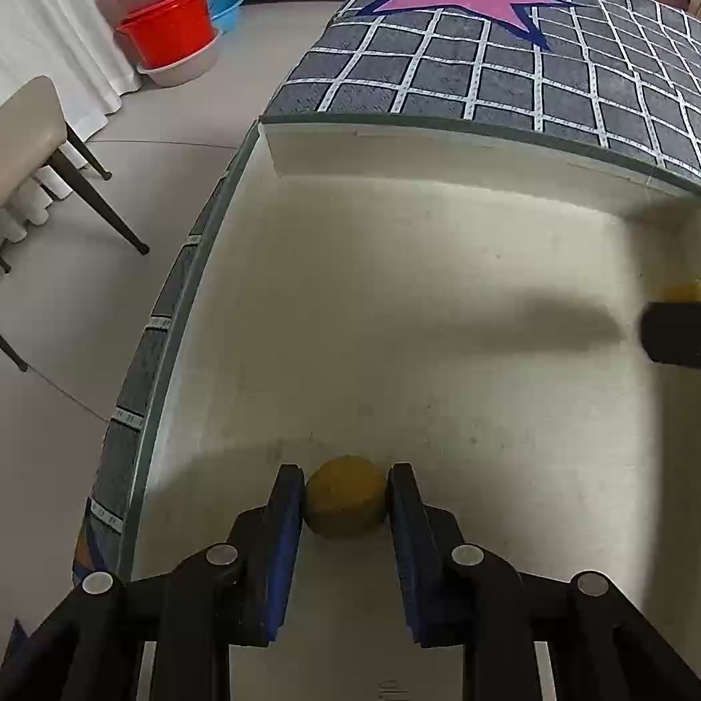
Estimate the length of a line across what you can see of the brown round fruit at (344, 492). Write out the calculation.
Real span ≈ 2.3 cm
Edges: (344, 455), (344, 537)
Apparent span = 537 - 455 = 82 px
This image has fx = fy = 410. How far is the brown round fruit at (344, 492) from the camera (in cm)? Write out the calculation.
Distance from the camera = focal length · real span / apparent span = 410 · 2.3 / 82 = 11.5 cm
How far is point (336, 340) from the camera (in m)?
0.15
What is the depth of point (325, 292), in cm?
15.6
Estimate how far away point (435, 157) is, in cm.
15.6
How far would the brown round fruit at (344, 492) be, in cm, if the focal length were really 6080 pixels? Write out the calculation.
Distance from the camera = focal length · real span / apparent span = 6080 · 2.3 / 82 = 170.5 cm
